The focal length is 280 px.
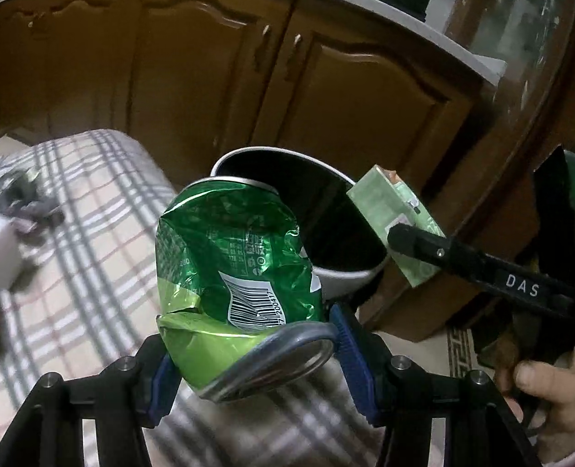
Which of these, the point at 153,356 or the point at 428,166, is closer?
the point at 153,356

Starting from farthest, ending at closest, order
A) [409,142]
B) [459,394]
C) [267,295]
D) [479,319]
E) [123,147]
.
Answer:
[479,319], [409,142], [123,147], [267,295], [459,394]

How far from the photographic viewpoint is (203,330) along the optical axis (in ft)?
0.254

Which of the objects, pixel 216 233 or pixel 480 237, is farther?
pixel 480 237

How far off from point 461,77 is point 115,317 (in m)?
0.645

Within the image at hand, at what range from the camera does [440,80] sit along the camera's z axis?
443mm

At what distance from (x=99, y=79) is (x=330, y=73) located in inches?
26.55

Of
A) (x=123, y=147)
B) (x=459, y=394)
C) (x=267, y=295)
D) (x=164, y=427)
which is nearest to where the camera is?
(x=459, y=394)

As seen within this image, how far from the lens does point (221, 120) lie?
631 millimetres

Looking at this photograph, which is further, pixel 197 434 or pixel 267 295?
pixel 197 434

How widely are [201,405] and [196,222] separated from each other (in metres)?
0.118

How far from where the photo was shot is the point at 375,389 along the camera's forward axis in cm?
7.0

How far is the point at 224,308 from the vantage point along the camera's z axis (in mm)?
92

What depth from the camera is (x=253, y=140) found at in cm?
63.8

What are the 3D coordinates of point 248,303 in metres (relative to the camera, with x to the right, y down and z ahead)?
(-0.014, 0.025, 0.099)

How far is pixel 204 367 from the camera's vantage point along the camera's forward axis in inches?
2.94

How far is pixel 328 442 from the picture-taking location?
0.150 meters

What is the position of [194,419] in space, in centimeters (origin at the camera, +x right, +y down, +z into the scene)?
(-5.4, 11.4, 14.0)

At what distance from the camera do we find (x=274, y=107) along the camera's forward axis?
57.6 centimetres

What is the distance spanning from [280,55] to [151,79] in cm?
35.3

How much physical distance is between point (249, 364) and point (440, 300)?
928 mm

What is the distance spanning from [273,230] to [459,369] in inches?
49.96

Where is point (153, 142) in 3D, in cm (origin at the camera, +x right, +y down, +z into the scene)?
(-37.7, -26.1, 72.0)
